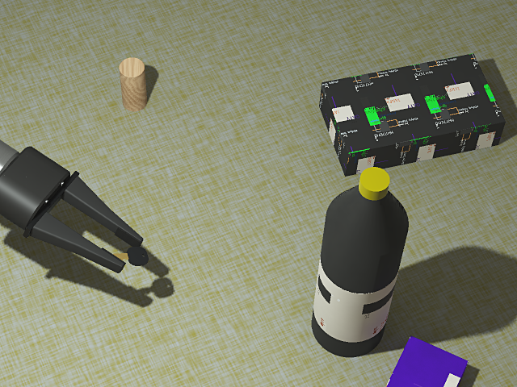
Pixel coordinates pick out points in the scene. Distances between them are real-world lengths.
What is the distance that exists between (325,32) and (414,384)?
1.847 ft

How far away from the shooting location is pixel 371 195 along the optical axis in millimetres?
1262

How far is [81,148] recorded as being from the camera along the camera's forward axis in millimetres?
1656

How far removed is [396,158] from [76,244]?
0.462 metres

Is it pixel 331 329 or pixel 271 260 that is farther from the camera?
pixel 271 260

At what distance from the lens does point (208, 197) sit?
5.312ft

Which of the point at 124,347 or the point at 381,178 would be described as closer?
the point at 381,178

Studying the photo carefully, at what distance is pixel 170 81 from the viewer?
5.654ft

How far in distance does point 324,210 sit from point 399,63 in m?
0.270

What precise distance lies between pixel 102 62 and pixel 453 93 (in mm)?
481

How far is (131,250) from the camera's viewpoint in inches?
56.32

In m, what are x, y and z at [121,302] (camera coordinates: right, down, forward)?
(-0.166, 0.133, 1.530)

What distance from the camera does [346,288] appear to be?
136.5cm

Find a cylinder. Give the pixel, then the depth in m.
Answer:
(133, 84), 1.643 m

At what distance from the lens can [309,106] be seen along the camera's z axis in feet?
5.595

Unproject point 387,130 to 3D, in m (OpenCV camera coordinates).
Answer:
(0.166, -0.081, 1.621)

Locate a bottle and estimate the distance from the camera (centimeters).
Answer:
(359, 266), 132.2 centimeters

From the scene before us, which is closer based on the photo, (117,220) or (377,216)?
(377,216)

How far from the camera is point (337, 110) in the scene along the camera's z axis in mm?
1636
